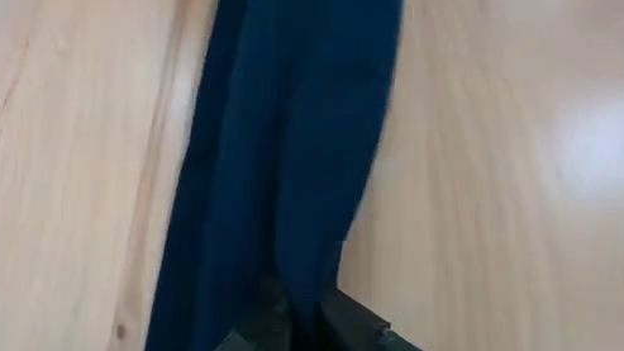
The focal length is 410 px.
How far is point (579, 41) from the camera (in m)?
0.163
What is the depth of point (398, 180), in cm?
13.8
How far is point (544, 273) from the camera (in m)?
0.132
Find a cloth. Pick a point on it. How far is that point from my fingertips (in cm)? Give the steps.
Where the fingertips would meet: at (293, 303), depth: about 11.0 cm
Cloth: at (300, 52), depth: about 14.3 cm
Ahead = object depth - fingertip depth = 14.3 - 11.0 = 3.3 cm
Right of the fingertips: about 0.6 cm
Down from the fingertips: about -8.2 cm
Distance = sqrt(ahead^2 + right^2 + down^2) = sqrt(3.3^2 + 0.6^2 + (-8.2)^2) = 8.9 cm
